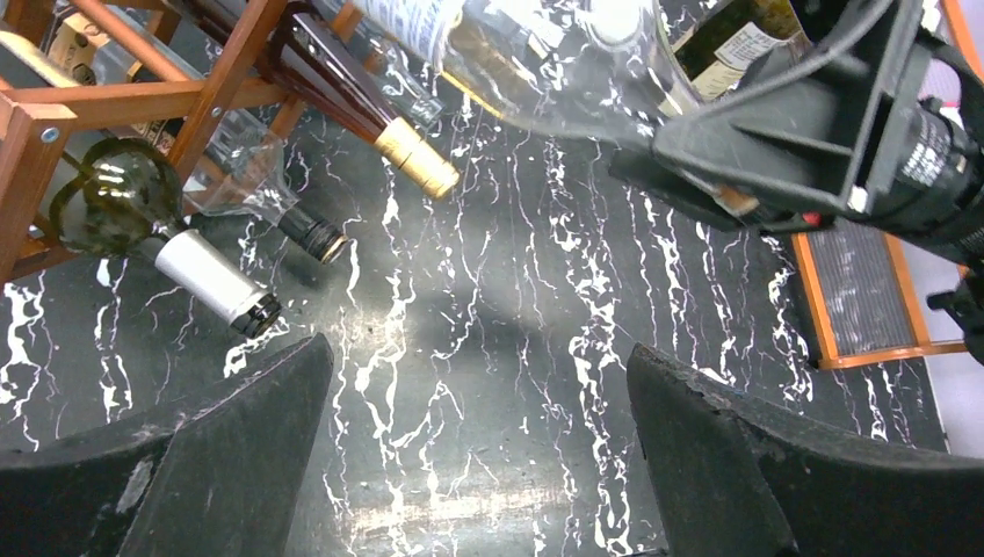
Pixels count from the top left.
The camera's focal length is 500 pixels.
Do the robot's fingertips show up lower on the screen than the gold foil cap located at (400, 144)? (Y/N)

Y.

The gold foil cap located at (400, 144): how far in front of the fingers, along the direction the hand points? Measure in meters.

0.221 meters.

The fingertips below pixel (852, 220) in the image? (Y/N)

Y.

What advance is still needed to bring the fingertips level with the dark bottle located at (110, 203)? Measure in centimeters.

12.1 centimeters.

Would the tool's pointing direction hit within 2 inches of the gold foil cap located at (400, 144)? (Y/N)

N.

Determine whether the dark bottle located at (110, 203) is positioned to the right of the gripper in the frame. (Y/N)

N.

